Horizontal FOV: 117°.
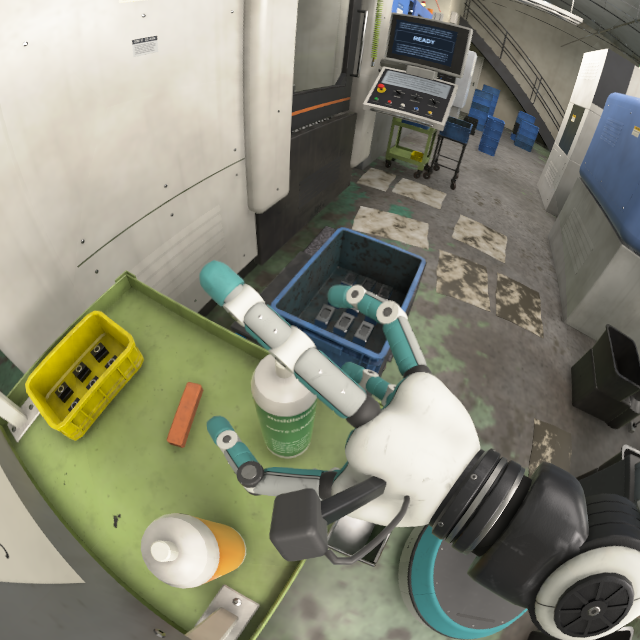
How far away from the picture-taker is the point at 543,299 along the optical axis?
201.7 cm

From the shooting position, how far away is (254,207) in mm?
1410

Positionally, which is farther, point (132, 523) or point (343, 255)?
point (343, 255)

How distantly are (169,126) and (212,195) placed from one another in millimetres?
385

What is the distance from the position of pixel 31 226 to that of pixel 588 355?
8.483 ft

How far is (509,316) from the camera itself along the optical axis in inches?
72.88

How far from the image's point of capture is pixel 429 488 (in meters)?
0.133

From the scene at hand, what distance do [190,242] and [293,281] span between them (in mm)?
595

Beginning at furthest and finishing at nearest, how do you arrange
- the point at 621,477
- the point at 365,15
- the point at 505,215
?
the point at 505,215 → the point at 365,15 → the point at 621,477

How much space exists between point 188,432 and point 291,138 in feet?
4.976

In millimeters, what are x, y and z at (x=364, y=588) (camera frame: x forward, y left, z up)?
(880, -169, -1019)

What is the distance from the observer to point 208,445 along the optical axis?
15.78 inches

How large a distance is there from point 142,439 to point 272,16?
4.467ft

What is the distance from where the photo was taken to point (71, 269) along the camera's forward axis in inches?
27.98

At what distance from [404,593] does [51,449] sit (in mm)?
1148

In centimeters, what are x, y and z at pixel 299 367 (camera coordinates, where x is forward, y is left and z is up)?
(15.1, 1.0, -2.3)

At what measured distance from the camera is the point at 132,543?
0.291 m

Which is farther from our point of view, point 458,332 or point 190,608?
point 458,332

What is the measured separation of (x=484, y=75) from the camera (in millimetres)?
6399

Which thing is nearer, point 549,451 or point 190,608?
point 190,608

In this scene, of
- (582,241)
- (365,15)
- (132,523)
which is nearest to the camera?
(132,523)

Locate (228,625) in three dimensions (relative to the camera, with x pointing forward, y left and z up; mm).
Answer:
(210, 97, -323)

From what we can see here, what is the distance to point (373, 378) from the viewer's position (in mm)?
287
